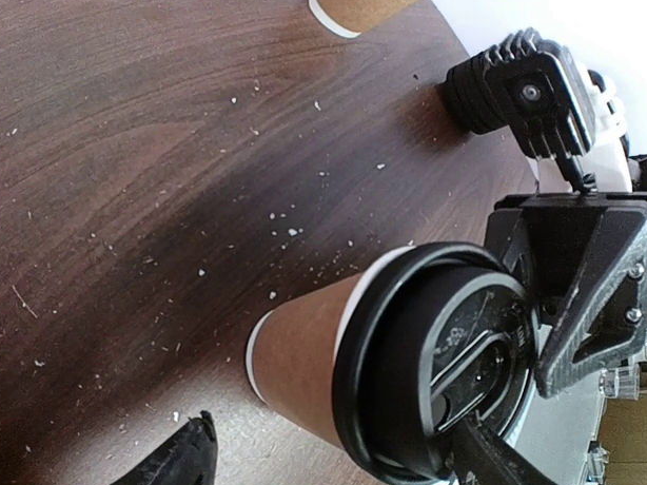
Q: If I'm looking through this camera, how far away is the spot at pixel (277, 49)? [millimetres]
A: 238 mm
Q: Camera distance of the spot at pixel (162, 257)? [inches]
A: 6.3 in
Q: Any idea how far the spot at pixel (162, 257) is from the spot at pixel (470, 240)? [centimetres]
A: 28.2 cm
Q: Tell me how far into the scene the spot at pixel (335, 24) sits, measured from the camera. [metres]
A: 0.273 m
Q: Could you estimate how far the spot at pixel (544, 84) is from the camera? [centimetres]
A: 11.0 cm
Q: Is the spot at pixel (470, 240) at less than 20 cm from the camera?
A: no
